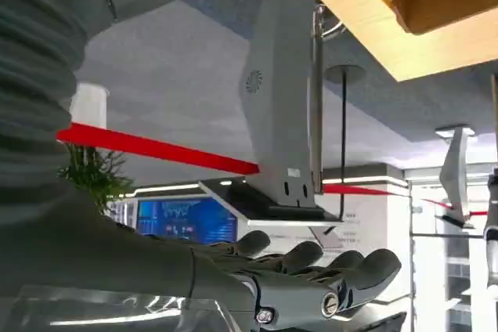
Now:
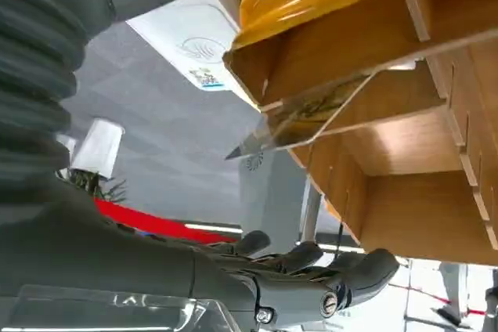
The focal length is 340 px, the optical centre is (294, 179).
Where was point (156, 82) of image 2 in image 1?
[133, 29]
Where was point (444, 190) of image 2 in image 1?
out of view
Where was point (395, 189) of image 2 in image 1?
out of view
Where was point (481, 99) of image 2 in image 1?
out of view
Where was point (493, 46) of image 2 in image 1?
out of view
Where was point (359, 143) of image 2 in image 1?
out of view
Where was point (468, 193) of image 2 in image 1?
out of view
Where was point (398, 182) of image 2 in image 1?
out of view
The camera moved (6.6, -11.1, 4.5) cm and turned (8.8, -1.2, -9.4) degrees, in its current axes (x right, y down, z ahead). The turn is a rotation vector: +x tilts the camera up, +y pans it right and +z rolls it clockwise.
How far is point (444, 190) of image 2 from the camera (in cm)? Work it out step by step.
In image 1: out of view, so can't triangulate
Depth by eye ≈ 22.6 cm
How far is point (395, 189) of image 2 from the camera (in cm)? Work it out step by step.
In image 1: out of view, so can't triangulate
Depth by eye ≈ 25.0 cm
